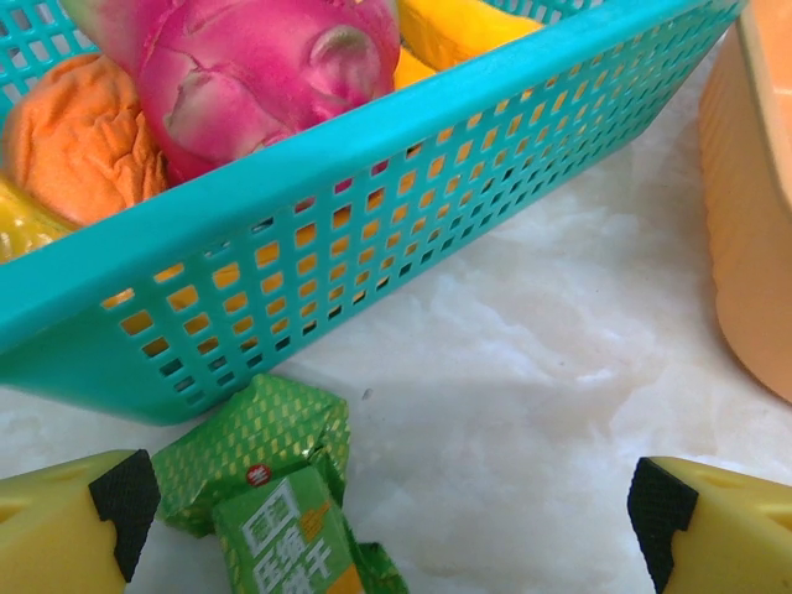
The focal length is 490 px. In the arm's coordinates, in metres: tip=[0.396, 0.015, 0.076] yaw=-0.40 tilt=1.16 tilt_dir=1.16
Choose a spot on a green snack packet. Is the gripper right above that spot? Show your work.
Green snack packet: pixel (264, 478)
Spot straight below the gripper: (389, 546)
Offset right in the image ≈ -0.035 m
Offset up in the image ≈ 0.017 m
Image right, in the arm's axes = (cos(yaw), sin(yaw)) = (cos(-0.40), sin(-0.40)) = (0.921, -0.389)
Image up, in the arm's axes = (-sin(yaw), cos(yaw)) = (0.389, 0.921)
Move = offset right × image right + offset up × image up = -0.035 × (0.921, -0.389) + 0.017 × (0.389, 0.921) = (-0.026, 0.029) m
Target = tip + move = (0.396, 0.015) + (-0.026, 0.029) = (0.370, 0.044) m
Distance to move = √((-0.026)² + 0.029²) = 0.039 m
Lined up (within 0.02 m)? 0.039 ≥ 0.02, so no
